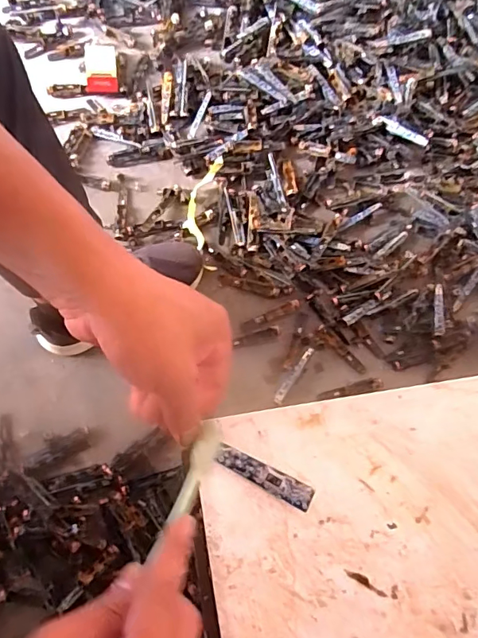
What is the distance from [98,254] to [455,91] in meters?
0.950

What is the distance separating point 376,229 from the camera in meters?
0.879

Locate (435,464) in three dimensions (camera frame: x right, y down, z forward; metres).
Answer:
(0.129, 0.096, 0.331)

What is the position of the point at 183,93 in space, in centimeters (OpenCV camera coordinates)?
(-10.7, -42.5, 89.1)

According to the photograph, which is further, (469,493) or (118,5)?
(118,5)

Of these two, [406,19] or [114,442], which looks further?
[406,19]

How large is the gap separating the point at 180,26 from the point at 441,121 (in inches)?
21.21

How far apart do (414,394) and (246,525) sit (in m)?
0.144

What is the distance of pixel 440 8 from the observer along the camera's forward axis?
97.4cm

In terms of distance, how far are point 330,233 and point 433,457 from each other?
1.868 feet

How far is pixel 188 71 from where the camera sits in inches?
35.45

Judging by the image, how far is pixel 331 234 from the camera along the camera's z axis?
84.5 cm

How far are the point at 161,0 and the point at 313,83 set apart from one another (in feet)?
1.150

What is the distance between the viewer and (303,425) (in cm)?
32.7

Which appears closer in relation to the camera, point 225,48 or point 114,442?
point 114,442

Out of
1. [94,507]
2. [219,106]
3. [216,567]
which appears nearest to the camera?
[216,567]

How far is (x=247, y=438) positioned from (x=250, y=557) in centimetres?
7.1

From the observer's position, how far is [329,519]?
313 mm

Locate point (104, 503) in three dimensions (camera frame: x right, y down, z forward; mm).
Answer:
(-202, 274, 712)

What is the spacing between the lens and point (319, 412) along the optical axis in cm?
33.0

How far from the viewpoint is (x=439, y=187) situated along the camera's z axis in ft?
2.959

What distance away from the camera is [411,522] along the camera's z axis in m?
0.319

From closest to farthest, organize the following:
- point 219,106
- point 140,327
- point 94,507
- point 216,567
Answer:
point 140,327, point 216,567, point 94,507, point 219,106
